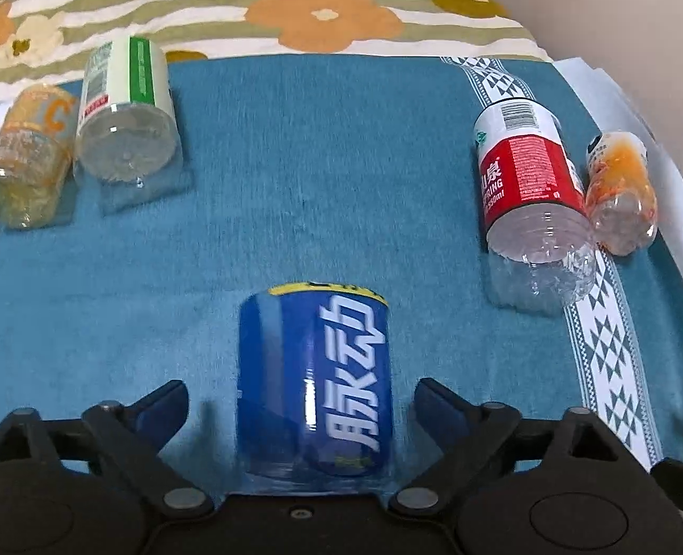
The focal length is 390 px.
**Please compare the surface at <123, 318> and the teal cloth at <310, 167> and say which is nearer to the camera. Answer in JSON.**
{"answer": "surface at <123, 318>"}

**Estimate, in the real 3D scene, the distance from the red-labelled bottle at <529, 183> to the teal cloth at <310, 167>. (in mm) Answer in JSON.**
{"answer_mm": 132}

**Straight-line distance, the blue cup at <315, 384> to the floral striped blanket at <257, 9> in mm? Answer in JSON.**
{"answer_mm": 756}

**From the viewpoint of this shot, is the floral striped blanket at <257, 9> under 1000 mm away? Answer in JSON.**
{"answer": true}

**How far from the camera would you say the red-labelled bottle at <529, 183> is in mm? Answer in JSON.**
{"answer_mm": 191}

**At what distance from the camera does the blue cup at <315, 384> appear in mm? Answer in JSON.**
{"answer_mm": 124}

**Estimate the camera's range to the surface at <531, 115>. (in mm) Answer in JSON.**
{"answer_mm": 211}

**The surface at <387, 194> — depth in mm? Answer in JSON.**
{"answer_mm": 240}

